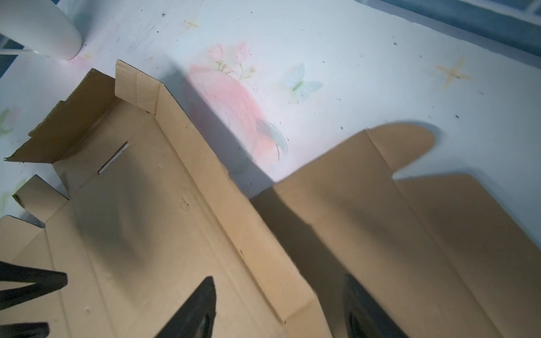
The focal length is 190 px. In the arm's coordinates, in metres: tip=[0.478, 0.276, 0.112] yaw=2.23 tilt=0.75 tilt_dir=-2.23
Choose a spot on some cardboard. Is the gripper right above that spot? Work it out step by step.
Cardboard: at (423, 237)
Going straight down, the gripper lands at: (295, 258)
Gap right in the image ≈ 0.110 m
Gap up in the image ≈ 0.018 m
Image right, in the arm's axes = (cos(yaw), sin(yaw)) = (cos(2.23), sin(2.23)) = (-0.612, 0.790)
Image up, in the arm's axes = (-sin(yaw), cos(yaw)) = (-0.790, -0.612)
Move = gap right * image right + gap up * image up = 0.110 * (-0.612, 0.790) + 0.018 * (-0.790, -0.612) = (-0.082, 0.076) m
New position = tip + move = (0.478, 0.276) + (-0.082, 0.076) = (0.396, 0.352) m
Length of the move = sqrt((-0.082)^2 + 0.076^2) = 0.112 m
Lined up (within 0.02 m)? 0.112 >= 0.02, so no
